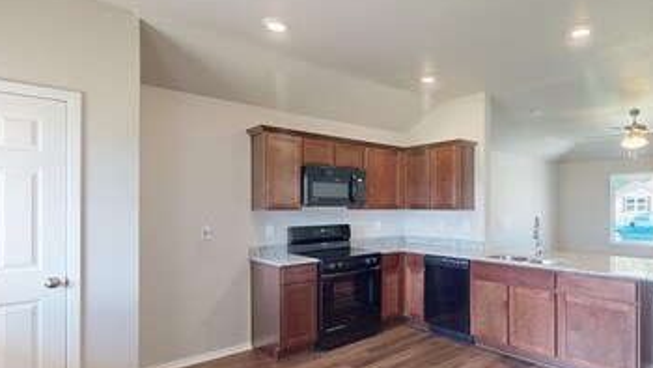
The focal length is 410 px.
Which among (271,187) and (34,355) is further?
(271,187)

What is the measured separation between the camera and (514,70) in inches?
139

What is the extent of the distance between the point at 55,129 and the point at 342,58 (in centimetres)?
203

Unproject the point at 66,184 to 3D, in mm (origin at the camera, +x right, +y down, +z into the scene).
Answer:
(-1517, 16, 3028)

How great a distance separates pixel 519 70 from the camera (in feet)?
11.5

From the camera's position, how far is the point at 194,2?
9.77 ft

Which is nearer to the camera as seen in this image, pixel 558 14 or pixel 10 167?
pixel 558 14

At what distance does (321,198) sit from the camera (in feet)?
14.4

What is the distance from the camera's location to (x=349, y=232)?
5032 millimetres

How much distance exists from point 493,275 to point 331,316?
1.64 meters

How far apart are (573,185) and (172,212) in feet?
25.6

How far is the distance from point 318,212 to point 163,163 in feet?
5.24

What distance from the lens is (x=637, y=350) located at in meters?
2.51

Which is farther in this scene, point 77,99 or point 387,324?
point 387,324

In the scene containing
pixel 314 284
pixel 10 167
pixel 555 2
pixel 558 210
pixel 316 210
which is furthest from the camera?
pixel 558 210

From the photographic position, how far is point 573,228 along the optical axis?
7999 millimetres

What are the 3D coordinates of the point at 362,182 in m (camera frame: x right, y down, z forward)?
(0.48, -0.01, 4.68)

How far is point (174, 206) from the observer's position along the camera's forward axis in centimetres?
409

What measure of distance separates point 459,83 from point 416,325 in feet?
9.00

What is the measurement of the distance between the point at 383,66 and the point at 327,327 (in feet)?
8.30

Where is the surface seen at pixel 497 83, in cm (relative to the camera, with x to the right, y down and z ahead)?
(177, -103, 394)

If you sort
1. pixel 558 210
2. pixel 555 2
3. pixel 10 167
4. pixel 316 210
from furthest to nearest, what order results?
pixel 558 210 → pixel 316 210 → pixel 10 167 → pixel 555 2

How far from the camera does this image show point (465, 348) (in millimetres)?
3774
